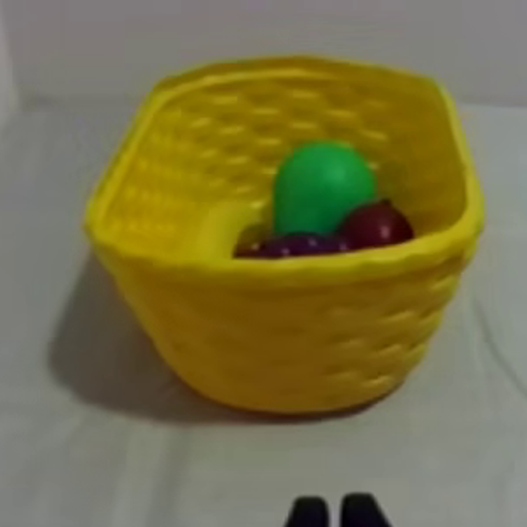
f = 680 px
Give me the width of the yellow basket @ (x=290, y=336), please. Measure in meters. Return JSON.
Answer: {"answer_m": 0.169}
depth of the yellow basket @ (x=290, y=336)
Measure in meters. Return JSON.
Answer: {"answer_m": 0.292}
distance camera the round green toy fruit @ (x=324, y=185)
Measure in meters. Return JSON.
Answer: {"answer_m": 0.411}
